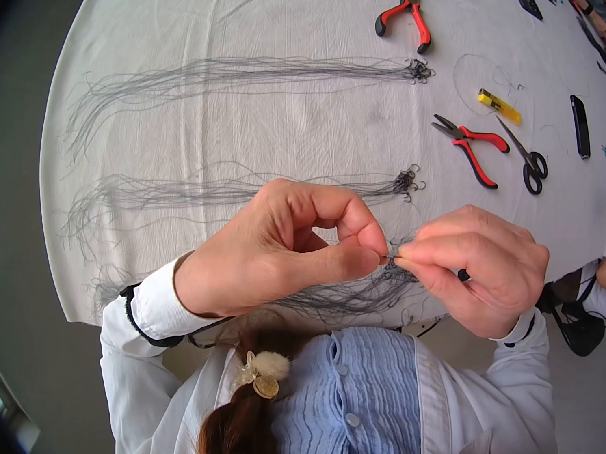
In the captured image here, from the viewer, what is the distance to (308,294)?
26.4cm

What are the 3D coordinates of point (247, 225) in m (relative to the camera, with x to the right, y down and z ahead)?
(-0.028, -0.001, 0.124)

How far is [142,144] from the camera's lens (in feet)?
0.76

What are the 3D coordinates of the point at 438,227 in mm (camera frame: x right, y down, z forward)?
(70, 1, 116)

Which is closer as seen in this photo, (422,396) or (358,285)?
(422,396)

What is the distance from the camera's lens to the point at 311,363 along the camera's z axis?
0.666 ft

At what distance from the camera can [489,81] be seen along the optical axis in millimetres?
227

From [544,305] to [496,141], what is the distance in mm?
992

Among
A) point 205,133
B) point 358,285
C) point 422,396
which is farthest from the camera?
point 358,285

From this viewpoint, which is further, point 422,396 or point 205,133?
point 205,133

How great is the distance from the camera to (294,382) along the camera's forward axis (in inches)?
7.20

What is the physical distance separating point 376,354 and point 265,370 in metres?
0.10

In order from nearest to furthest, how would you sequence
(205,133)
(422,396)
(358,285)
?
(422,396) → (205,133) → (358,285)

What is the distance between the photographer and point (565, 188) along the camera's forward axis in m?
0.26

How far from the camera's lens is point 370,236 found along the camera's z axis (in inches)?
5.21

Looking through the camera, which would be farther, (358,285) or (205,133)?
(358,285)

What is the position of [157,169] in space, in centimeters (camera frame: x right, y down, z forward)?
(-16.2, -6.2, 23.7)

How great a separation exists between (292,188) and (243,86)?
0.17m

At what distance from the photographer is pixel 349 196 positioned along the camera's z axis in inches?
5.31

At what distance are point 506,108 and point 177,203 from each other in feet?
1.41

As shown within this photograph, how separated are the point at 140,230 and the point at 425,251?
285mm

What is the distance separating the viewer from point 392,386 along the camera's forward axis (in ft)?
0.53

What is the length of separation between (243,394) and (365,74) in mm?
314
